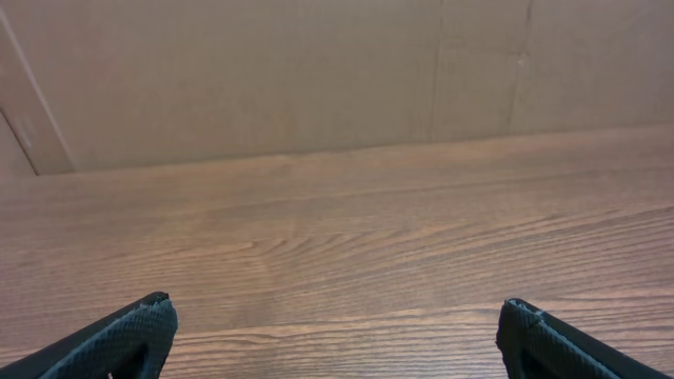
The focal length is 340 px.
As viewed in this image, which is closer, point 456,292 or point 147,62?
point 456,292

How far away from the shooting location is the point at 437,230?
0.397 m

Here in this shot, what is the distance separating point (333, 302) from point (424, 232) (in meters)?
0.144

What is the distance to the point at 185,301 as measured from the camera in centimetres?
32.5

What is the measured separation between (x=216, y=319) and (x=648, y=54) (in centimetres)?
77.6

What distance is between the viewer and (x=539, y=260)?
343 millimetres

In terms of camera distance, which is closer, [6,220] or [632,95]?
[6,220]

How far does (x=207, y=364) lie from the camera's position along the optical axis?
265 millimetres

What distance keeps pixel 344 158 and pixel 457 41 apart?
25.9 centimetres

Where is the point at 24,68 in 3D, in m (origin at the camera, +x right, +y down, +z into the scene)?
(-0.484, -0.187, 0.522)

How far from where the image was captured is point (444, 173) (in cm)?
51.4

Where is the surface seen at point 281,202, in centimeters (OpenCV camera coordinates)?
(-7.8, 1.7, 46.9)

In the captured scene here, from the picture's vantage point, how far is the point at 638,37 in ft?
1.848

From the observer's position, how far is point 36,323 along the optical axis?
31.2 centimetres

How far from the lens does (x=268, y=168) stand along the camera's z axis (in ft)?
1.849

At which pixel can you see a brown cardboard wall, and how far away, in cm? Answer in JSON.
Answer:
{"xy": [316, 74], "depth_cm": 55.3}

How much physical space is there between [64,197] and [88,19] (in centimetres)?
26.8

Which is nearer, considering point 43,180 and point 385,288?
point 385,288
